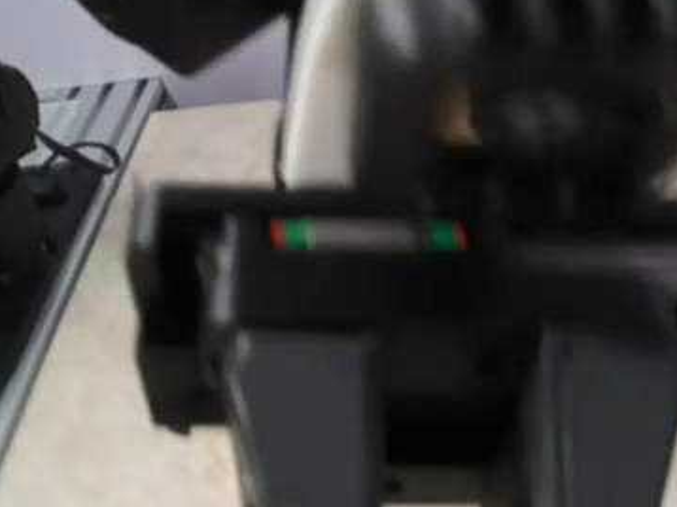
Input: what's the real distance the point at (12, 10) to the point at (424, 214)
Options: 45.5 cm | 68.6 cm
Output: 68.6 cm
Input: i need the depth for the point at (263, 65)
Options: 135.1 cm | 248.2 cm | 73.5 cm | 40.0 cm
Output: 73.5 cm
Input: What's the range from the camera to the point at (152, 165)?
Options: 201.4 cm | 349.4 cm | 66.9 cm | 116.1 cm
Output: 66.9 cm
